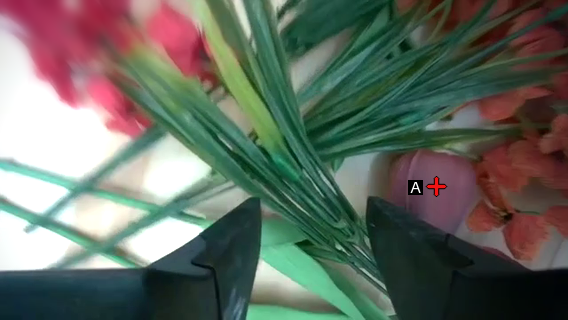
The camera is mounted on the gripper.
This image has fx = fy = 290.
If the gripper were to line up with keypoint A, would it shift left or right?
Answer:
I'd say right.
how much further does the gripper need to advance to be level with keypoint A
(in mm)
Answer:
About 15 mm along the axis.
